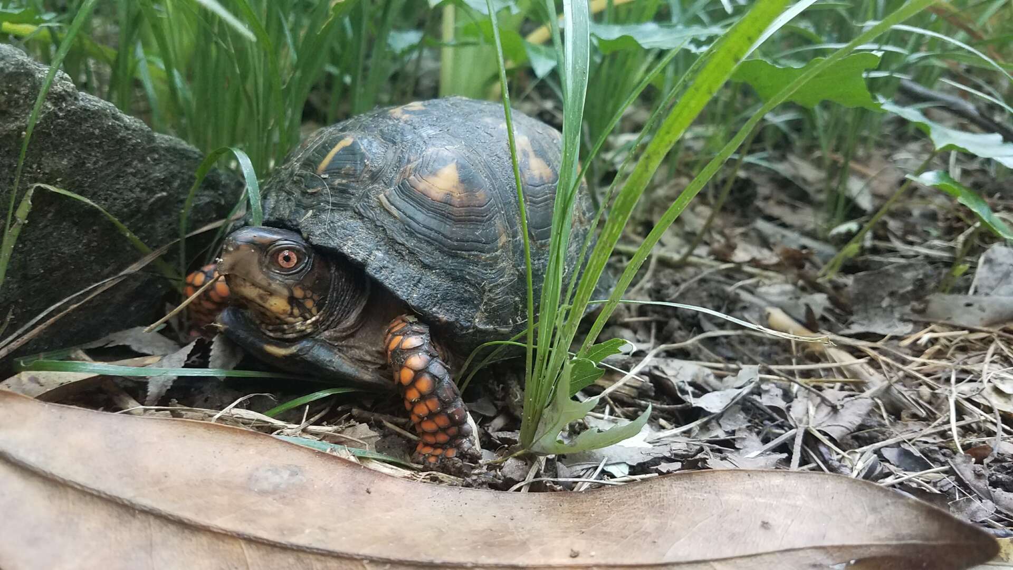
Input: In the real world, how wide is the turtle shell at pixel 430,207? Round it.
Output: 3 in
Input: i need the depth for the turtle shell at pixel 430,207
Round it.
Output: The turtle shell at pixel 430,207 sits about 12 in away.
